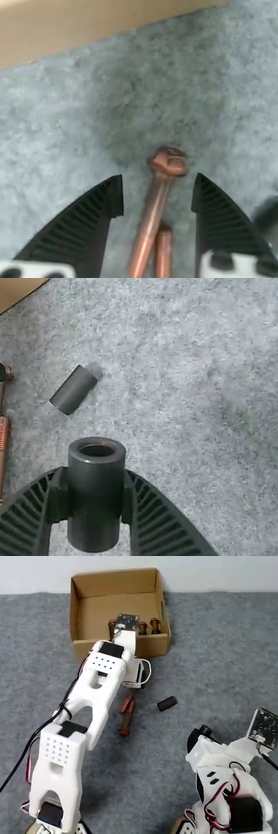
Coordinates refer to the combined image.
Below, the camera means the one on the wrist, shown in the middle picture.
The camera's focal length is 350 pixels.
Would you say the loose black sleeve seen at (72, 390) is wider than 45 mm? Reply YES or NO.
NO
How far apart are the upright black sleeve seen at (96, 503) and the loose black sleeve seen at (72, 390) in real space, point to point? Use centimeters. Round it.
I'd say 14 cm.
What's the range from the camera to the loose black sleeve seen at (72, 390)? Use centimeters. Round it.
Roughly 25 cm.
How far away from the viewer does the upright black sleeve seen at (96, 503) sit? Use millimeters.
Estimated at 116 mm.
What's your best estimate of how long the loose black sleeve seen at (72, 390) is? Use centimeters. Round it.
Around 3 cm long.
